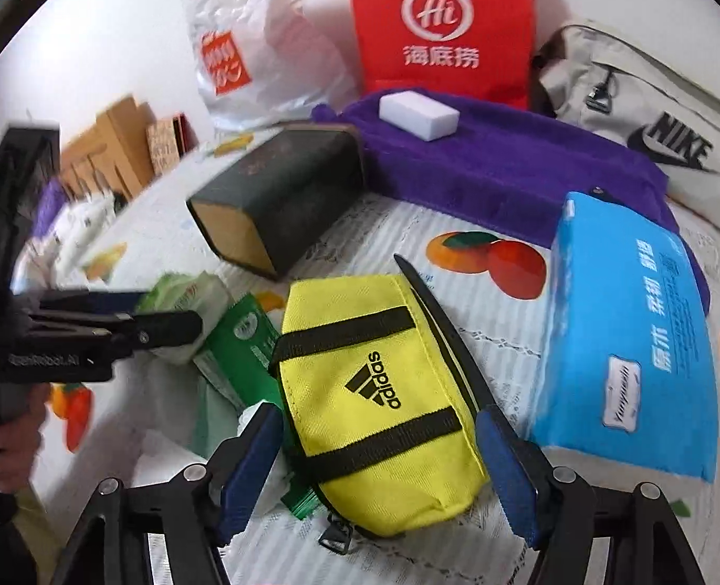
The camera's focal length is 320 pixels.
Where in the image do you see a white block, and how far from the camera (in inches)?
(418, 114), 12.1 inches
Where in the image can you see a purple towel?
(504, 166)
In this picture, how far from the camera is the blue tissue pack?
Around 3.6 inches.
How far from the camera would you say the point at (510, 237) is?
Around 8.5 inches.
